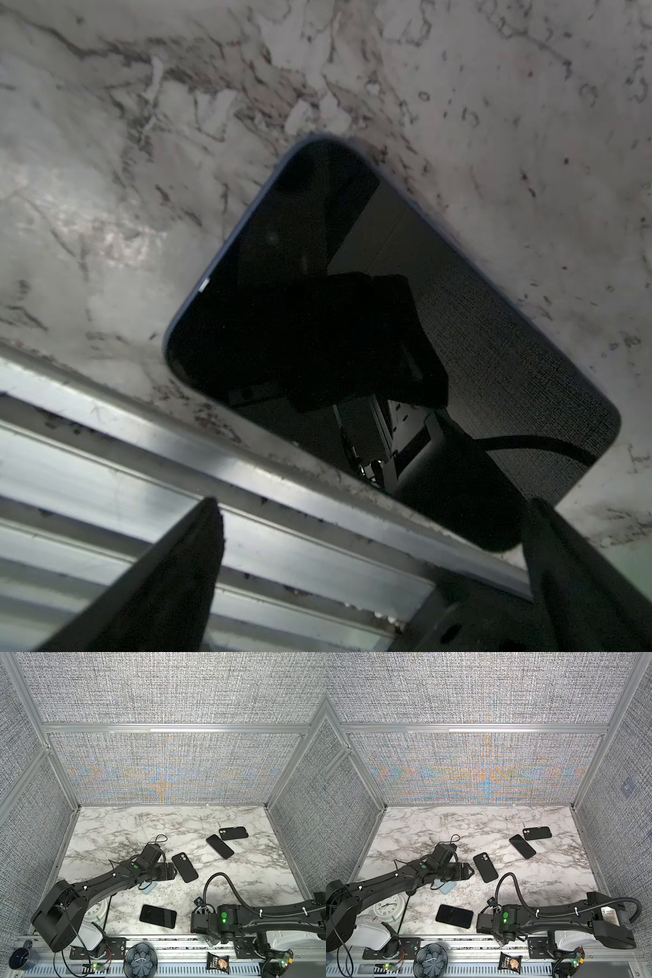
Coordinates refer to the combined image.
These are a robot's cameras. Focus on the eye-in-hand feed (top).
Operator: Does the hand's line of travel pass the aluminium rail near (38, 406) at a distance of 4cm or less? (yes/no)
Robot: no
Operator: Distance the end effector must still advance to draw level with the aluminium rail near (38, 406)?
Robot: approximately 1.7cm
